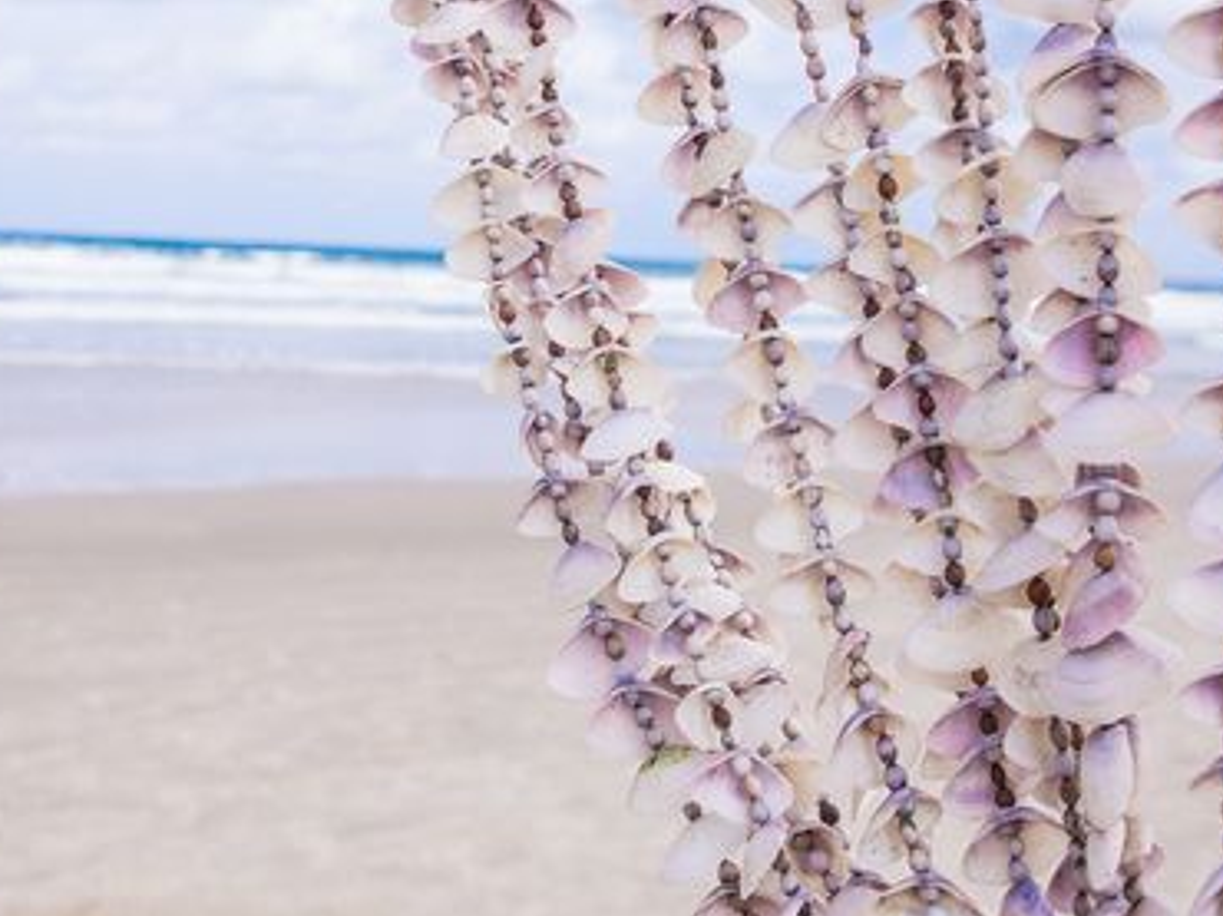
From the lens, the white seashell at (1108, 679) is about 29.4 inches away.
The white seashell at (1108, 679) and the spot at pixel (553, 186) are 11.6 inches apart.
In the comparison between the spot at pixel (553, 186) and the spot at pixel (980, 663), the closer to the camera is the spot at pixel (980, 663).
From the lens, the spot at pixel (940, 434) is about 32.1 inches away.
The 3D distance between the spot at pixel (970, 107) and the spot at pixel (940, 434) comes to 4.2 inches.
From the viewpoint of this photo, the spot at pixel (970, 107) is 32.7 inches away.
